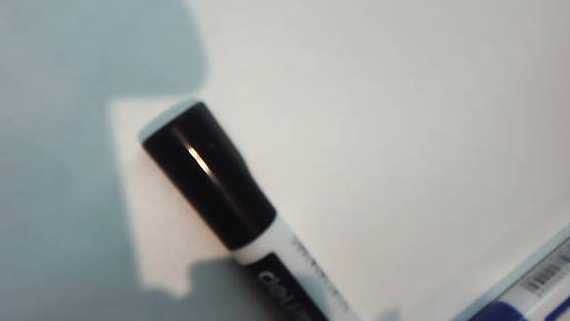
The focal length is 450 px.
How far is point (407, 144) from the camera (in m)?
0.127
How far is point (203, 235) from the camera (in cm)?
11.0
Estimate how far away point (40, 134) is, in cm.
9.6
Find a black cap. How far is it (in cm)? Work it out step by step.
Location: (192, 149)
Edges: (170, 120), (256, 236)
Span in pixels = √((256 − 170)² + (236 − 120)²) = 144 px
Real span ≈ 3.1 cm
Depth = focal length × real span ÷ span in pixels = 450 × 3.1 ÷ 144 = 9.7 cm
